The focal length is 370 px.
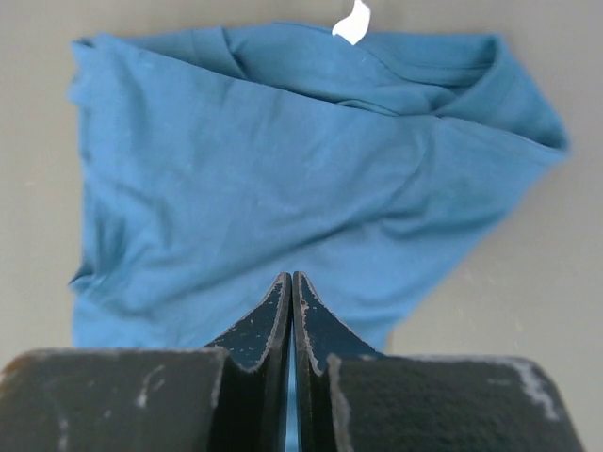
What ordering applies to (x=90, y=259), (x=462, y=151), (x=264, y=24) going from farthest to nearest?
(x=90, y=259)
(x=264, y=24)
(x=462, y=151)

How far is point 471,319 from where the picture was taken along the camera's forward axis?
0.228m

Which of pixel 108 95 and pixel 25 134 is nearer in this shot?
pixel 108 95

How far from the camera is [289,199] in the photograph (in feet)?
0.730

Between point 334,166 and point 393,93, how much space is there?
5.1 centimetres

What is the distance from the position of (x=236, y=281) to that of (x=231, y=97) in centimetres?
10.9

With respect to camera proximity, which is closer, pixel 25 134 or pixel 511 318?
pixel 511 318

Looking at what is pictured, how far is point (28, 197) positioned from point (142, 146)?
114 millimetres

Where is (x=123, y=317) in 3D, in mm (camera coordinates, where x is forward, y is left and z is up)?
(252, 122, -61)

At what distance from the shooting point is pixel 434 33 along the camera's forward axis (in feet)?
0.675

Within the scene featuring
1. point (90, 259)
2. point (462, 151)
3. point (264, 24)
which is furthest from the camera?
point (90, 259)

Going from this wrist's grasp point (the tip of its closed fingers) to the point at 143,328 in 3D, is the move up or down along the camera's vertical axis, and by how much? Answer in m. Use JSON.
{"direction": "down", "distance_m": 0.047}

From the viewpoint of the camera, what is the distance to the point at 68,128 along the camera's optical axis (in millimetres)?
254

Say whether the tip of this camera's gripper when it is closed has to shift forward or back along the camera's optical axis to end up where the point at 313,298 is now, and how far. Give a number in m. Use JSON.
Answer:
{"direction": "back", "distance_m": 0.037}

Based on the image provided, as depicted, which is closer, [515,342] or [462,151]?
[462,151]

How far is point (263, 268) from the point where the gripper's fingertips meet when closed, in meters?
0.078

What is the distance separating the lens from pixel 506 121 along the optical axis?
0.632 feet

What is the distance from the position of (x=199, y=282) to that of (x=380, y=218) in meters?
0.121

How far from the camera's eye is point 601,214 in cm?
20.7

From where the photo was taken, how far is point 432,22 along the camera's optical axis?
0.673 ft

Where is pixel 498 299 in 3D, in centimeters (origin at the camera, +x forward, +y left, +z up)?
(22.4, -12.1, -4.3)

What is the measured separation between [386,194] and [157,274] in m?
0.156

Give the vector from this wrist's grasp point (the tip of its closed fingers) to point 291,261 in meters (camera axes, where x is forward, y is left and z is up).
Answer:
(0.070, 0.002, 0.001)

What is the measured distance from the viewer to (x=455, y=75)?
196mm

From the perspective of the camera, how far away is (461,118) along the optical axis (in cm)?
19.3

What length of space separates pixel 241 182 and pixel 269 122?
4.0 cm

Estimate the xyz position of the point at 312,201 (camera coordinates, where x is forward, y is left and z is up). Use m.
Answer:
(0.218, -0.006, 0.017)
